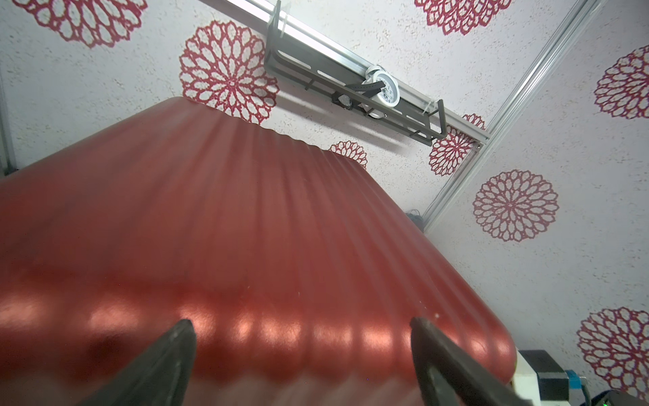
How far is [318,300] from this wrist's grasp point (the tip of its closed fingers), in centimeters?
4.7

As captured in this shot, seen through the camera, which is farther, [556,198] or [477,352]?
[556,198]

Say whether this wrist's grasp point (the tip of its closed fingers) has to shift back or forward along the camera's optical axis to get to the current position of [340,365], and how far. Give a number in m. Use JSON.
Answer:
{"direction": "forward", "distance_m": 0.032}

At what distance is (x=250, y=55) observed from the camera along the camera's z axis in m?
0.467

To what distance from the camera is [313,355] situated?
4.83 inches

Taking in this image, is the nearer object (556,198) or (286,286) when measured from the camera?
(286,286)

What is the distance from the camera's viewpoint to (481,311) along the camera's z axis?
0.193 metres

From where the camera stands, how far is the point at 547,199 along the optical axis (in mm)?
632

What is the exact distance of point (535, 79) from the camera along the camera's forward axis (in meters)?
0.665

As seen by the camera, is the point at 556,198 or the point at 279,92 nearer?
the point at 279,92

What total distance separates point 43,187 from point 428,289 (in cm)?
27.6

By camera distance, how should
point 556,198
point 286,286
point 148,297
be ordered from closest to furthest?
point 148,297
point 286,286
point 556,198

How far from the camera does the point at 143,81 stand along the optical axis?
0.439 meters

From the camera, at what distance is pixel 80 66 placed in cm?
40.2

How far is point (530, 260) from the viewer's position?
25.46 inches

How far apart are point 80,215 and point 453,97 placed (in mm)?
807

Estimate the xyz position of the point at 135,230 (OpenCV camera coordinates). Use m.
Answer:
(-0.100, 0.016, 0.132)

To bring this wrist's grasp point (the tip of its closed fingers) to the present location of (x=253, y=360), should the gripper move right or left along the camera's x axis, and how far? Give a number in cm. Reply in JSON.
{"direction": "left", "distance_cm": 2.8}

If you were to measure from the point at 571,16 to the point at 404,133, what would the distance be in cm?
55.5

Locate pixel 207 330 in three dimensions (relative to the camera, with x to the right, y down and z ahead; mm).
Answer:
(-49, 58, 109)

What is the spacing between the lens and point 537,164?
0.662m

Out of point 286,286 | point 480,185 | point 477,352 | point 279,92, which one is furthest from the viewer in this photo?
point 480,185

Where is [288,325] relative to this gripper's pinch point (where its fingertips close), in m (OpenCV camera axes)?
(-0.011, 0.012, 0.027)

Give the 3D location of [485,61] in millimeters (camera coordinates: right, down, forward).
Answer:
(481, -355, 615)

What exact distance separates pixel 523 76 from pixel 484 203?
1.210 ft

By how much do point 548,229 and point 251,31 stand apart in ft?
2.891

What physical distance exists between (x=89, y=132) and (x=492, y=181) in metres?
1.102
